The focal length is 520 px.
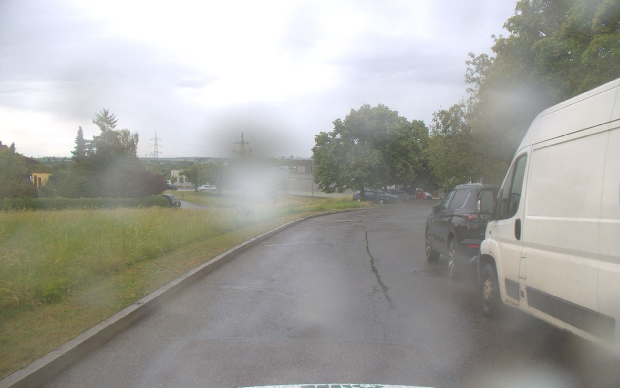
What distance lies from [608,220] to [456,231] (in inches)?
210

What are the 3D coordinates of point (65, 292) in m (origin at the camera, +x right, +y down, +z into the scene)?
(-3.29, 1.27, 6.86)

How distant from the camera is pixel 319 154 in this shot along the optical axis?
4943 centimetres

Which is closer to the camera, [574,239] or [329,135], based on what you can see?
[574,239]

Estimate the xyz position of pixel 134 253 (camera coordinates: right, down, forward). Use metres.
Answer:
(-3.40, 1.13, 9.82)

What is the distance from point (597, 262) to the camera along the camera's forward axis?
13.9 feet

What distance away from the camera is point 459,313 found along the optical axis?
269 inches

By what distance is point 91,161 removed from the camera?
77.4m

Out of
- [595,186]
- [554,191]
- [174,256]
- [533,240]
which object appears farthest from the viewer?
[174,256]

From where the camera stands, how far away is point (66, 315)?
19.5ft

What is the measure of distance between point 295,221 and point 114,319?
1771 centimetres

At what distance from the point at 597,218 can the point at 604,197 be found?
201 mm

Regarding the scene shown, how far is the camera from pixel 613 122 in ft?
13.7

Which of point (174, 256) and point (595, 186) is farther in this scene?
point (174, 256)

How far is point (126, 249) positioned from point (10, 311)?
366cm

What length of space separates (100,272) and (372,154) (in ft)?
133

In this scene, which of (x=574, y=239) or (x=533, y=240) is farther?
(x=533, y=240)

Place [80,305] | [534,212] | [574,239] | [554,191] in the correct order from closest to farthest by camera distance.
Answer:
[574,239]
[554,191]
[534,212]
[80,305]

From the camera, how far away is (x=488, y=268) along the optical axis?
699 centimetres

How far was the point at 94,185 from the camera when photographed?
75.0 m

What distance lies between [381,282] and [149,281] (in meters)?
3.88

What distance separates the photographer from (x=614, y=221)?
13.1 feet

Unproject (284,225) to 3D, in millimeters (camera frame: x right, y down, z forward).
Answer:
(-1237, 1349, 21223)
